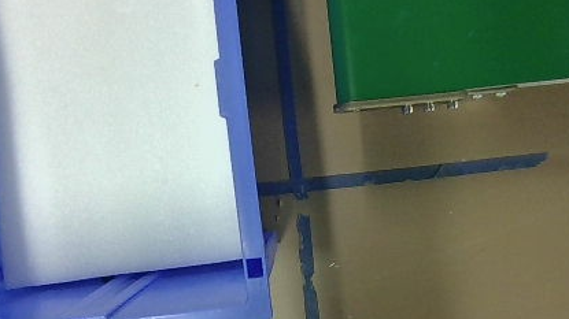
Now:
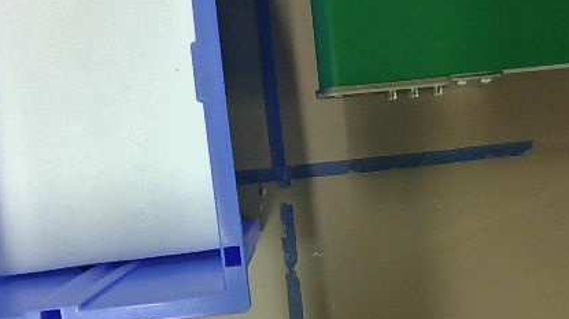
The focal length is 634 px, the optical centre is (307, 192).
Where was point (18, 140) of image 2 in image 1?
[42, 154]
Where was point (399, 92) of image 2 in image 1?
[416, 106]
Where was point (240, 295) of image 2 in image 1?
[262, 305]
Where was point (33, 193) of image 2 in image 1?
[56, 206]
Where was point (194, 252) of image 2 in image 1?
[214, 263]
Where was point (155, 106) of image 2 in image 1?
[176, 120]
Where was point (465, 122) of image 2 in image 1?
[479, 135]
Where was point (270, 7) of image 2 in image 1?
[288, 23]
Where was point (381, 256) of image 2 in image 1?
[397, 267]
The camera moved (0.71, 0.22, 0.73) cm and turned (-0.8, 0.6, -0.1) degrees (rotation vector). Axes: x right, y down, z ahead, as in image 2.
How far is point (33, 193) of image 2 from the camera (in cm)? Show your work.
Same point in image 1: (56, 206)
Lens distortion: small
Corrected for the turn = (56, 206) rotated by (0.8, -0.6, 0.1) degrees = (48, 197)
Disparity in x = 48 - 33 = 15 px
Pixels from centre = 48 - 307 = -259 px
Depth = (focal length * move right - pixels from centre * move ahead) / disparity = (634 * 0.71 - (-259) * 0.73) / 15 = (450.14 - (-189.07)) / 15 = 639.21 / 15 = 42.6 cm
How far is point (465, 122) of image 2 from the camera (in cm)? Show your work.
Same point in image 1: (479, 135)
Lens distortion: small
Corrected for the turn = (479, 135) rotated by (0.8, -0.6, 0.1) degrees = (472, 127)
Disparity in x = 472 - 465 = 7 px, too small to triangulate
Depth by eye ~ 45.3 cm
